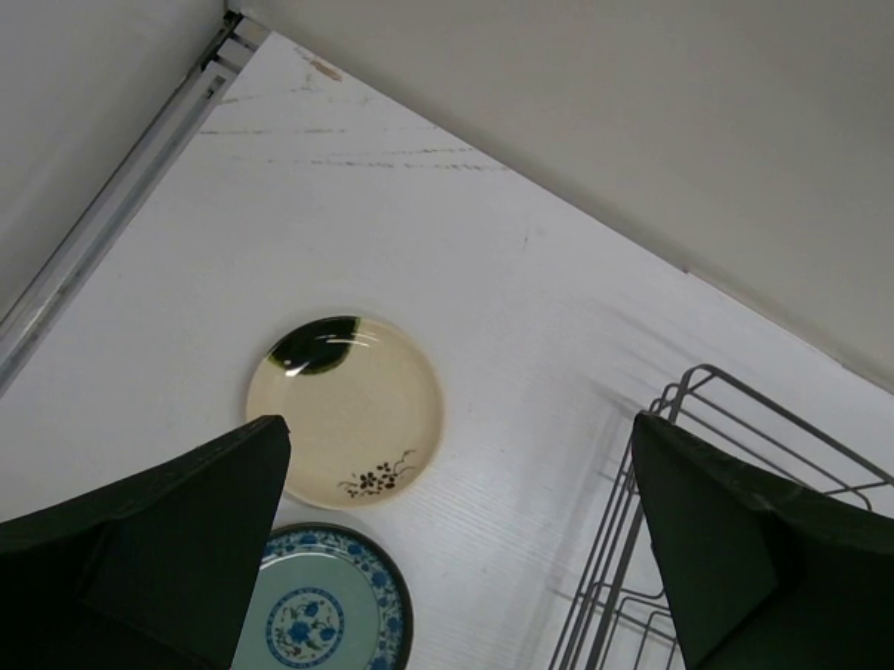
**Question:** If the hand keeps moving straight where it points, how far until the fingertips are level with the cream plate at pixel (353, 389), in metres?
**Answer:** 0.195 m

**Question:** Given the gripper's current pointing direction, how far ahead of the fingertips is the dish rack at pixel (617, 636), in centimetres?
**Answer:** 4.7 cm

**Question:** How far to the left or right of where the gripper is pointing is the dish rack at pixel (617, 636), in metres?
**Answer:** right: 0.124 m

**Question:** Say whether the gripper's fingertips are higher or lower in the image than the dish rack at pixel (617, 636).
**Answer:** higher

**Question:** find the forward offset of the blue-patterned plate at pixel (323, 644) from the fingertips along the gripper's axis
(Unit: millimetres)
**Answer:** 23 mm

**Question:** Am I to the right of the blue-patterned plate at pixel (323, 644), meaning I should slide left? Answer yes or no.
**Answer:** yes

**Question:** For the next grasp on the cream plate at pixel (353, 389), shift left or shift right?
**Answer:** left

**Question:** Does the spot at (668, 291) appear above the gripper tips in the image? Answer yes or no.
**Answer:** yes

